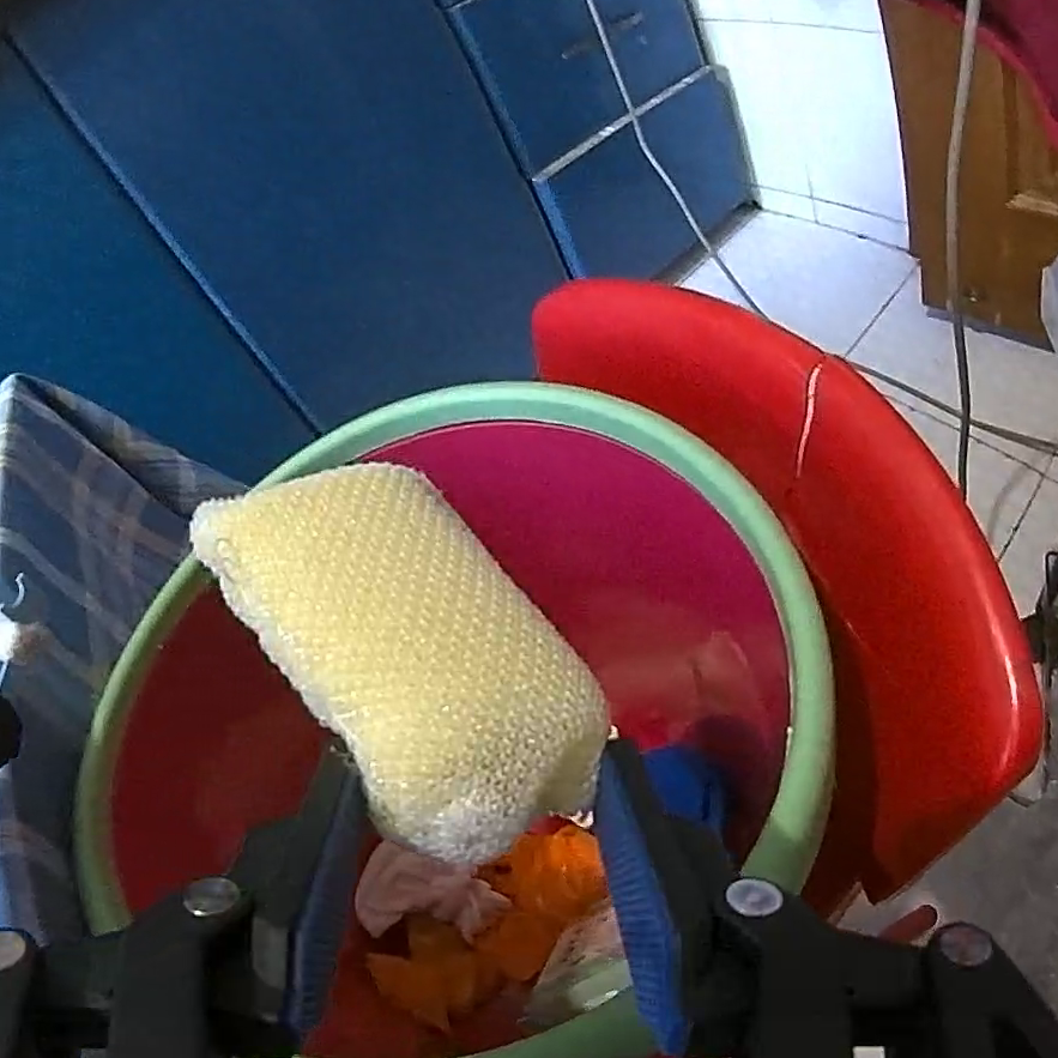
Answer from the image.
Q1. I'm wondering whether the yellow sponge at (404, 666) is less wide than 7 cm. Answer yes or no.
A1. Yes.

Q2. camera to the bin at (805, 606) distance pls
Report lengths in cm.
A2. 18 cm.

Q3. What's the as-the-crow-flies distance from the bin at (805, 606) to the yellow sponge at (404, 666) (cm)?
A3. 12 cm.

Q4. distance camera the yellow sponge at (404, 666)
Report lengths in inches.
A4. 5 in.

